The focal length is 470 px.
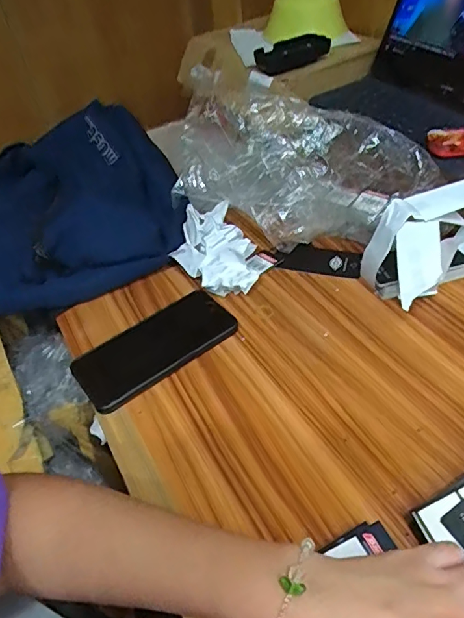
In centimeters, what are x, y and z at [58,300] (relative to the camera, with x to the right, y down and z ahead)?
(-20.6, -1.0, 55.5)

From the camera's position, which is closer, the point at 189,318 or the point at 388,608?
the point at 388,608

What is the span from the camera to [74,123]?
0.715 metres

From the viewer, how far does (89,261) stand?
55.6cm

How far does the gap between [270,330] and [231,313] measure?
48mm

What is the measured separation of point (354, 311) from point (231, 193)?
0.217 metres

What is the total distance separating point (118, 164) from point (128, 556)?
1.780 feet

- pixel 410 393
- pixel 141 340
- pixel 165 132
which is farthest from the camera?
pixel 165 132

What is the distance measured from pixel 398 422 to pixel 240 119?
39.0 centimetres

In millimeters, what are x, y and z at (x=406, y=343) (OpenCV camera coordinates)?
(180, 35, 483)

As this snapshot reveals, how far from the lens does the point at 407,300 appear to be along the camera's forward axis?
0.465 meters

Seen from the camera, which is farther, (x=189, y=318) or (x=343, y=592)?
(x=189, y=318)

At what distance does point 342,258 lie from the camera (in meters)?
0.586

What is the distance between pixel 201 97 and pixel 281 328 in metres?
0.289

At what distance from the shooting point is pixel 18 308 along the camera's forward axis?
0.561 m

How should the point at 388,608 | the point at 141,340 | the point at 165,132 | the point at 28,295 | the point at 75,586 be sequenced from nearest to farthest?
1. the point at 388,608
2. the point at 75,586
3. the point at 141,340
4. the point at 28,295
5. the point at 165,132

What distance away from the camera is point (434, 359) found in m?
0.463

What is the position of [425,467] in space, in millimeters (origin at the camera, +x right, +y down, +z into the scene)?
(160, 131, 387)

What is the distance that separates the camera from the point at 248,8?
1.172 metres

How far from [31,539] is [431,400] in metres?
0.343

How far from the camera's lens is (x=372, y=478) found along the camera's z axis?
387 millimetres

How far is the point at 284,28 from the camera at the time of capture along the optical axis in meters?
0.737

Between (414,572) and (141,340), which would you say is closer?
(414,572)
